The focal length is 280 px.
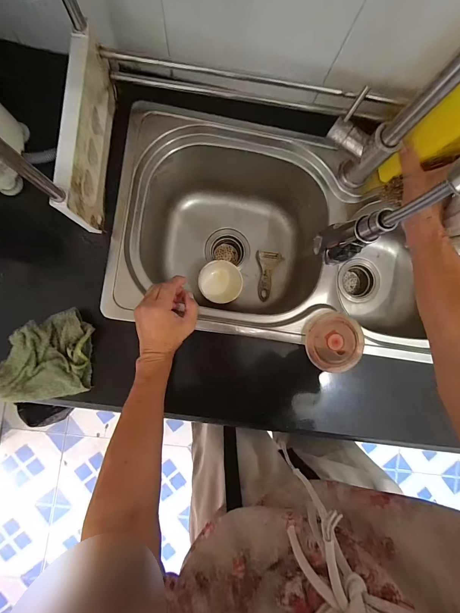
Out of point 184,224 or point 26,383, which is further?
point 184,224

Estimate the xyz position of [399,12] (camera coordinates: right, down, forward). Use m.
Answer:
(0.221, -0.382, 0.366)

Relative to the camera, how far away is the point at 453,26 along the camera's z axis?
0.34 m

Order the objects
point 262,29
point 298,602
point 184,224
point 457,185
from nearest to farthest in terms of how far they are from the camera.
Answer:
point 457,185 < point 298,602 < point 262,29 < point 184,224

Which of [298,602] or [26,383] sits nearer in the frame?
[298,602]

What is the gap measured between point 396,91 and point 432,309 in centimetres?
34.3

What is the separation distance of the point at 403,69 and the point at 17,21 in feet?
2.03

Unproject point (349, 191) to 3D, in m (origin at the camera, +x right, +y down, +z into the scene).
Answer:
(0.219, -0.212, 0.517)

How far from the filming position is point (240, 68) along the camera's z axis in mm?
491

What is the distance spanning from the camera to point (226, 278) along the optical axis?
0.63 metres

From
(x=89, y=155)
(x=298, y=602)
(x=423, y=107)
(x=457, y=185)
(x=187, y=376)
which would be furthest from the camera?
(x=187, y=376)

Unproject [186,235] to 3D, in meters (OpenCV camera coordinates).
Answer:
(-0.103, -0.171, 0.674)

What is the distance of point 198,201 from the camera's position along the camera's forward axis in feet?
2.22

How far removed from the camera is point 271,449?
1.598 ft

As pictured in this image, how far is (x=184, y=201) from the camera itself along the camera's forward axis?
0.67 m

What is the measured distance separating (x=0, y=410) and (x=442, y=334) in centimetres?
155.0

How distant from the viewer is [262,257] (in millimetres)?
691

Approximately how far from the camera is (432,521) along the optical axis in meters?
0.22

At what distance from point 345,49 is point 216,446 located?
68.5 cm

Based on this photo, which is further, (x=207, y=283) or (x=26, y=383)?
(x=207, y=283)

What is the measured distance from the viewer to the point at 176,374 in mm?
958

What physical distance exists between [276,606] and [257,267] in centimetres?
59.0

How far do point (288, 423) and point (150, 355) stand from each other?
571 millimetres
